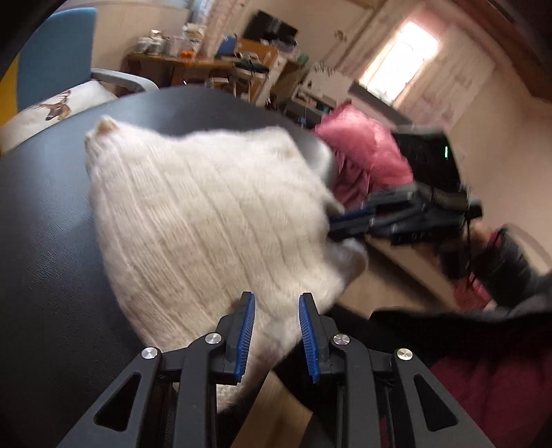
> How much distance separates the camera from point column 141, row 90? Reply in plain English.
451 mm.
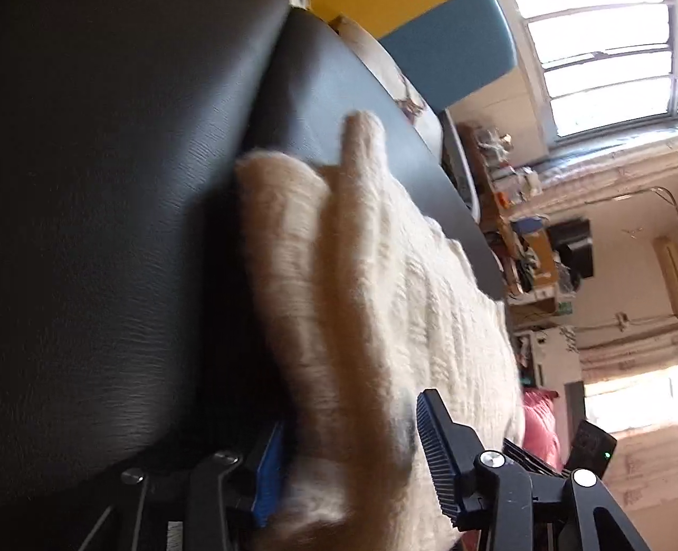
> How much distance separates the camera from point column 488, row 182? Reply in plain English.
1227 mm.
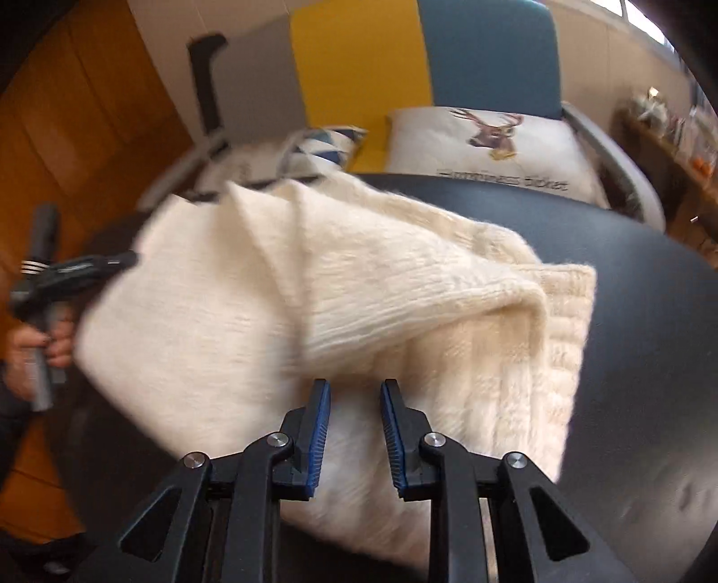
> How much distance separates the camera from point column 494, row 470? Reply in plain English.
65 mm.
